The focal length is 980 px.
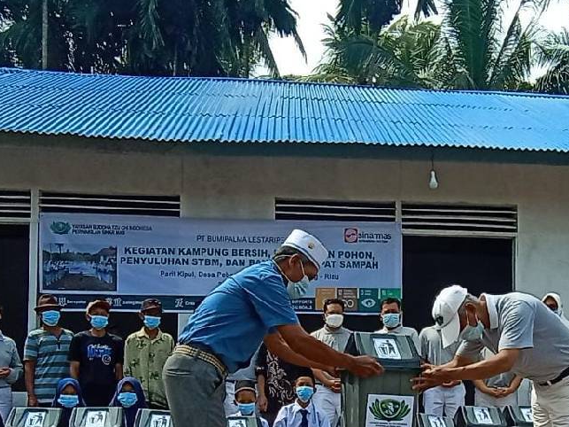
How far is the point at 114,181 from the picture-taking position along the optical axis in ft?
29.6

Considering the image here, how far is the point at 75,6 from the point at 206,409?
1937 centimetres

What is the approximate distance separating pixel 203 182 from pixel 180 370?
465cm

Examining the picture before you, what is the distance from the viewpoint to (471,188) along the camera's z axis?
9501 millimetres

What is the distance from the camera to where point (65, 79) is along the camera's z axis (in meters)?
11.8

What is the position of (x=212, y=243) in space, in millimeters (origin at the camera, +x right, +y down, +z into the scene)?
(-665, 274, 9025)

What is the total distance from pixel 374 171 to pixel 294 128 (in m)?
0.91

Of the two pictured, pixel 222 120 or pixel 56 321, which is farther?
pixel 222 120

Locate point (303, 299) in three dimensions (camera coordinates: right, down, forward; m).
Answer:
(0.18, 0.80, 9.15)

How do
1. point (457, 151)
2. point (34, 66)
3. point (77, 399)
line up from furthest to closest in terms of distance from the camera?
point (34, 66)
point (457, 151)
point (77, 399)

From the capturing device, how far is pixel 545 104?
1230 centimetres

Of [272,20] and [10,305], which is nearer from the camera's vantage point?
[10,305]

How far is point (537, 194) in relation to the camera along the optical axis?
31.6 feet

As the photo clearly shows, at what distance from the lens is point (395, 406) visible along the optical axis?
5058mm

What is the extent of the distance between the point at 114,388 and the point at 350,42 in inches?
642

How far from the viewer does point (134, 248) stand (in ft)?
29.3

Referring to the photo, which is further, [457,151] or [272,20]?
[272,20]

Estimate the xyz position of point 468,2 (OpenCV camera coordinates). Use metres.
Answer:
(4.04, -4.64, 21.73)

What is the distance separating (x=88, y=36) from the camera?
74.5ft

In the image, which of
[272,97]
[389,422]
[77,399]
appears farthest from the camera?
[272,97]

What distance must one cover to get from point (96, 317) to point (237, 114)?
2.90 m

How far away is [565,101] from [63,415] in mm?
8559

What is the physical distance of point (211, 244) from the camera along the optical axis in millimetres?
9024
